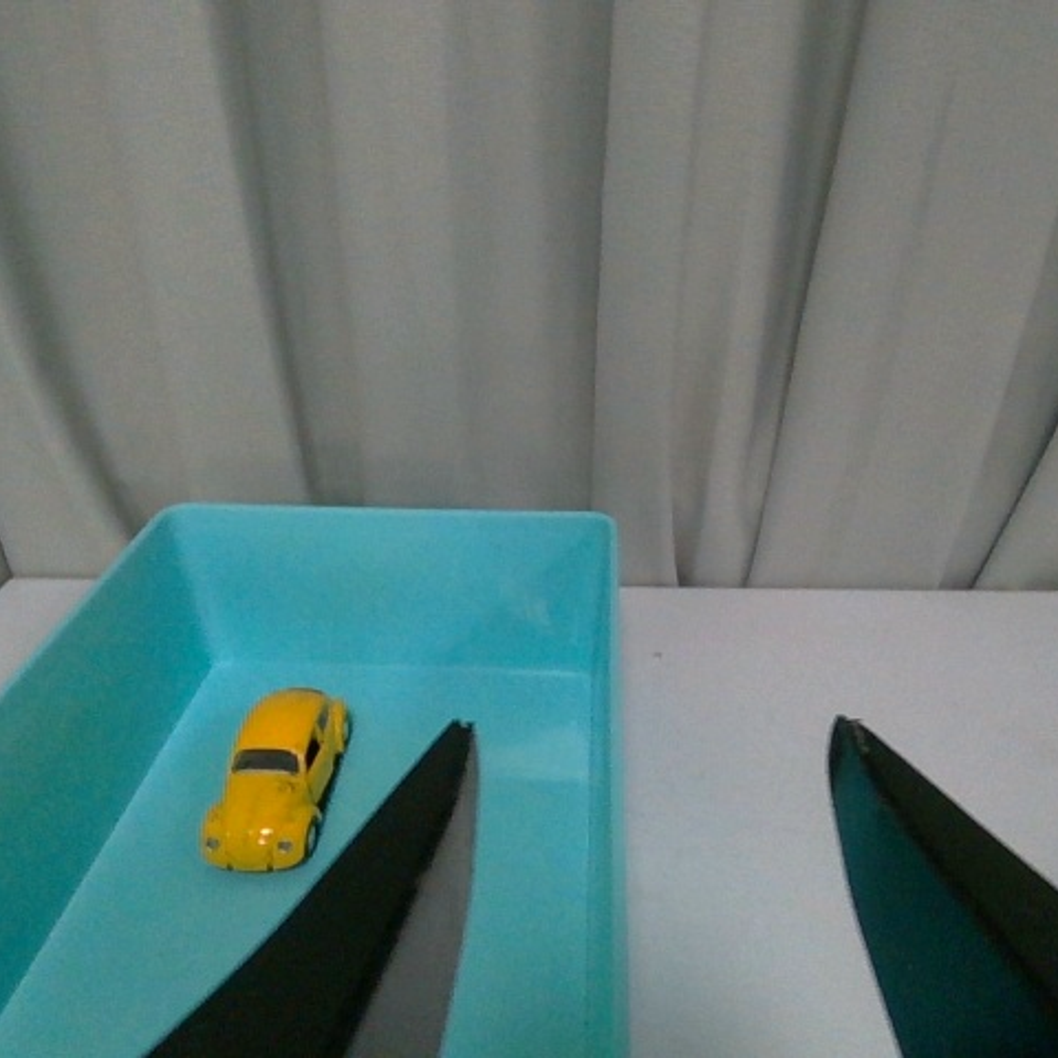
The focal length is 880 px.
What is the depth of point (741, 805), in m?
0.427
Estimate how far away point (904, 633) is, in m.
0.541
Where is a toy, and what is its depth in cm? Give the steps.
Location: (276, 776)
Edge pixels: (247, 871), (303, 688)
Span in pixels = √((303 - 247)² + (871 - 688)²) = 191 px
Real span ≈ 8.9 cm
Depth = focal length · real span / span in pixels = 880 · 8.9 / 191 = 41.0 cm
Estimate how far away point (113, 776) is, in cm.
40.6
